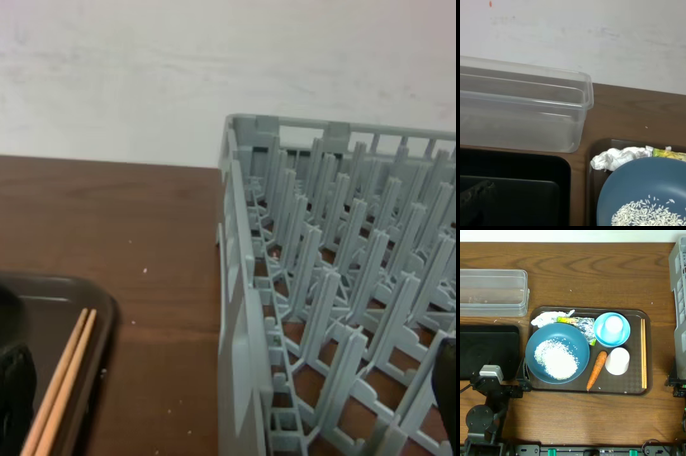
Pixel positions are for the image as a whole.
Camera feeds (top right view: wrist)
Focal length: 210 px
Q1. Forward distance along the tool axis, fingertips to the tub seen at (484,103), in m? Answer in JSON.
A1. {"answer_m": 0.198}

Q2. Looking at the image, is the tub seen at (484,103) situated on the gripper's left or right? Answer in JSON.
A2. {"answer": "left"}

